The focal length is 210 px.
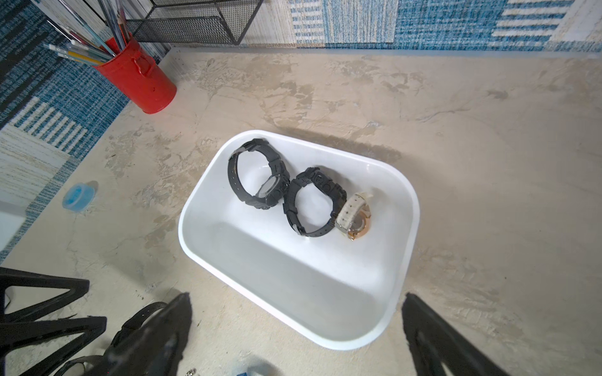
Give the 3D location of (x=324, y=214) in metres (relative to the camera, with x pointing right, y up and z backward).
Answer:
(0.031, -0.032, -0.283)

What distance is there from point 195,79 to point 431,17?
1.589 ft

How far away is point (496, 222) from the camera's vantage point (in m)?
0.235

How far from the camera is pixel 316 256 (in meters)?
0.264

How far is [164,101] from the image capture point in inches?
18.71

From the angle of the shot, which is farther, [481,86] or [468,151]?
[481,86]

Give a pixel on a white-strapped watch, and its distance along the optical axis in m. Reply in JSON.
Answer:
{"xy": [353, 213], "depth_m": 0.216}

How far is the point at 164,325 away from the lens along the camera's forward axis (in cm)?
7.6

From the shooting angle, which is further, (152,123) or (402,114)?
(152,123)

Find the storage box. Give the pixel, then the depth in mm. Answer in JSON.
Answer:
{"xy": [413, 213], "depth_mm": 193}

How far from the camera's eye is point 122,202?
15.34 inches

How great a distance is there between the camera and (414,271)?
0.234 meters

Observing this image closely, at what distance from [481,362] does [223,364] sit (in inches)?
10.50

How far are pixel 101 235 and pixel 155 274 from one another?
0.152 meters

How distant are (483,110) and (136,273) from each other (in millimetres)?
540

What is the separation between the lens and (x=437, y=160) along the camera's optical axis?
0.280m

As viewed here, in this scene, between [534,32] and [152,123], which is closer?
[534,32]

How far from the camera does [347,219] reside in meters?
0.216

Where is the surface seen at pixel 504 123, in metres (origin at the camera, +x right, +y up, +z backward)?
(0.260, 0.077, -0.279)
